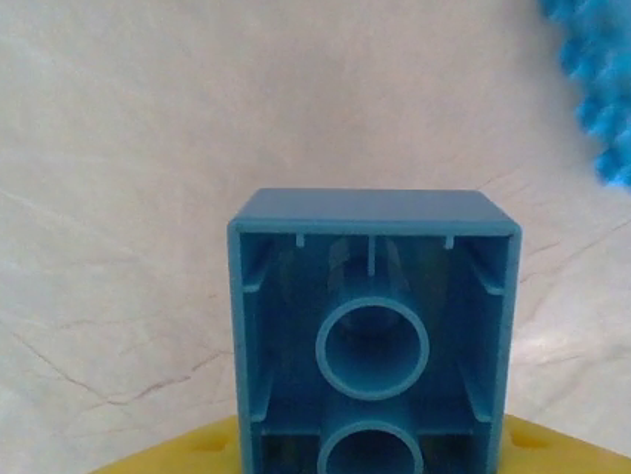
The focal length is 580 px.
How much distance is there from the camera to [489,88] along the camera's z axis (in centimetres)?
15.7

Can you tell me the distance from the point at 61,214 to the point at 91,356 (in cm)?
4.2

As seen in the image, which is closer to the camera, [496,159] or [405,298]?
[405,298]

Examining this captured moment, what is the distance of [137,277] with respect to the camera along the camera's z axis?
168mm

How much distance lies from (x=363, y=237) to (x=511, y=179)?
3.84 inches

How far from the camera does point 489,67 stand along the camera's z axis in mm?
155

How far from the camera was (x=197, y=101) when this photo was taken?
15.7cm

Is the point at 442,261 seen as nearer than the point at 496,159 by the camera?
Yes

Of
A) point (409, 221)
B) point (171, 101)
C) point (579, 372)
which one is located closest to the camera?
point (409, 221)

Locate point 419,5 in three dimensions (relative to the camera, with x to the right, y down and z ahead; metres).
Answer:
(0.028, -0.062, 0.151)

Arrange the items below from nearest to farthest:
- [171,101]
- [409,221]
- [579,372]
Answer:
1. [409,221]
2. [171,101]
3. [579,372]

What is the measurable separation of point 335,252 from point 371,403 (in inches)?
0.82

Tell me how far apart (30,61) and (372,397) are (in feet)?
0.432

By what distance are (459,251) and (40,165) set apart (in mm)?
126

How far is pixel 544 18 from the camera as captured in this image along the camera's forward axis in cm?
15.2

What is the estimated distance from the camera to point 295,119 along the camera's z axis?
0.519 ft

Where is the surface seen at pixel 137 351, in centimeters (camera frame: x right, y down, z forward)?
(-5.1, 3.3, 17.3)

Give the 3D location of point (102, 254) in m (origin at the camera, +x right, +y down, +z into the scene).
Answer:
(-0.059, 0.005, 0.166)

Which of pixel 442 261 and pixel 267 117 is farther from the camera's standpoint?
pixel 267 117

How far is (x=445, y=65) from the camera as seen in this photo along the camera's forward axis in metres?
0.155

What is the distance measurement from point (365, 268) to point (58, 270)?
0.118m

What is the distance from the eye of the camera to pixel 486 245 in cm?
7.0

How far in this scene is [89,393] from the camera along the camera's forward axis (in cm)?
17.6
